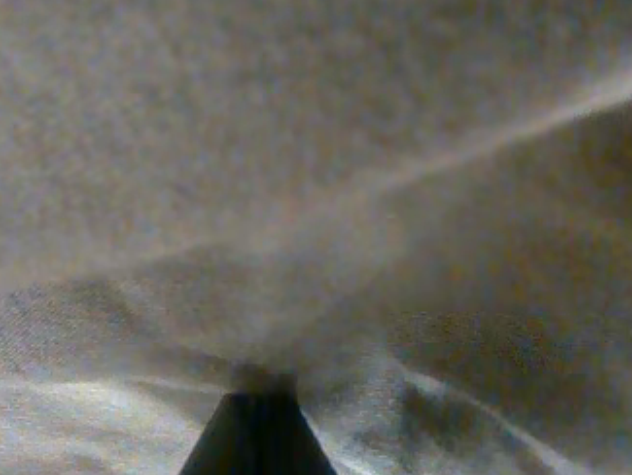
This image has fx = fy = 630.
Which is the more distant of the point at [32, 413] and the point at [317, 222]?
The point at [32, 413].
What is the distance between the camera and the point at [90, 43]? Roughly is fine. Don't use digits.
Seventy-four millimetres.
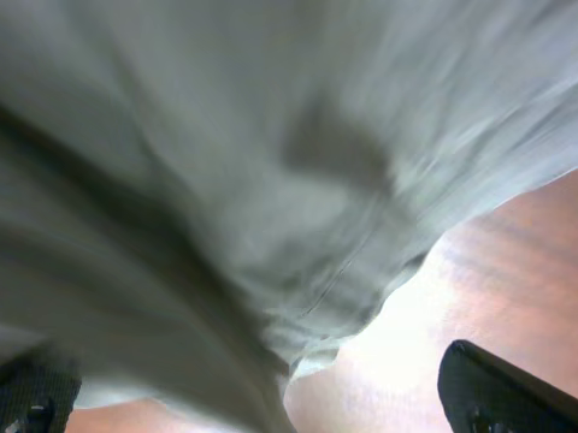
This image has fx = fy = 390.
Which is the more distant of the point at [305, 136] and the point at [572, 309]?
The point at [572, 309].
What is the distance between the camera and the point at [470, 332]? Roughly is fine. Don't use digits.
Two hundred three millimetres.
